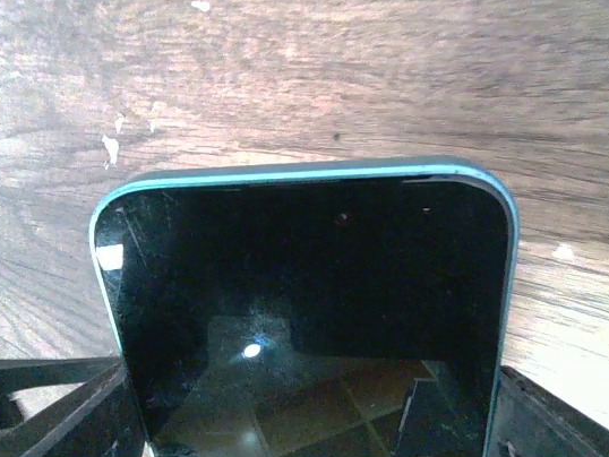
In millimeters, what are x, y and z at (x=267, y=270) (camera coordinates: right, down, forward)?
(-6, 7, 76)

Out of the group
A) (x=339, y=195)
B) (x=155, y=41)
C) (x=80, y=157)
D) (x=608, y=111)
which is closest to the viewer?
(x=339, y=195)

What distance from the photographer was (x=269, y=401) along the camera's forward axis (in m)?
0.086

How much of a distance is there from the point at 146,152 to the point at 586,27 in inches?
7.29

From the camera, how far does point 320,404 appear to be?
0.279 ft

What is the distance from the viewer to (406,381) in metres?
0.082

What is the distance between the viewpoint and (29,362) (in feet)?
0.678

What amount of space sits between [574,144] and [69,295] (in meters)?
0.265

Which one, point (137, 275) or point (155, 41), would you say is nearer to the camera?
point (137, 275)

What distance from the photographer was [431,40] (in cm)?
14.7

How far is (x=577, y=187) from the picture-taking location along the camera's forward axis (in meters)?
0.130

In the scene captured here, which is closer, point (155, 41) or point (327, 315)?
point (327, 315)

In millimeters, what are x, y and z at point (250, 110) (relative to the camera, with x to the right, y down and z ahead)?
(-22, -49, 185)

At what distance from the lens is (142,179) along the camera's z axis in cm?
7.5

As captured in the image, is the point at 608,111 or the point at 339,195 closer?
the point at 339,195

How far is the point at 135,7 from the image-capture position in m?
0.213

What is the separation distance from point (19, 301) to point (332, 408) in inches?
11.16

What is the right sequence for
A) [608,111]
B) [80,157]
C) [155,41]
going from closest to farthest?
[608,111], [155,41], [80,157]

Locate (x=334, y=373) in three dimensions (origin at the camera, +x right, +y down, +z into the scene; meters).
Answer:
(0.006, 0.027, 0.082)

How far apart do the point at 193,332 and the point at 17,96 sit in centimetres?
26.4

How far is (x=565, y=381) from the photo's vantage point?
0.446 feet

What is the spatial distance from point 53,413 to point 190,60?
16.7cm

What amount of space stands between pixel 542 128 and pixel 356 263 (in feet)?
0.308
